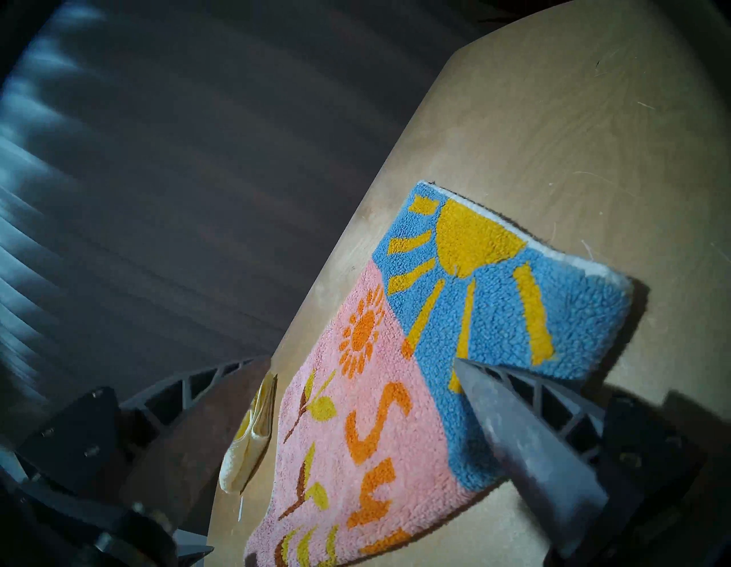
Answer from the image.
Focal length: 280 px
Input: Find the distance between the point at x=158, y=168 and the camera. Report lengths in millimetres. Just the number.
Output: 921
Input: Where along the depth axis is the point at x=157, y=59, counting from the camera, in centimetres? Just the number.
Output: 74.4
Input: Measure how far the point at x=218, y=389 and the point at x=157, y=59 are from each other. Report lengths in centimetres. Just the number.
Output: 122.7
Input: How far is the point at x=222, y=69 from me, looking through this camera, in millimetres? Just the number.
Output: 800
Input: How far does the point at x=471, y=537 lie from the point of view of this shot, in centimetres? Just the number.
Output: 10.8
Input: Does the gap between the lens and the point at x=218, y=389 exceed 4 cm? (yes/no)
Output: yes
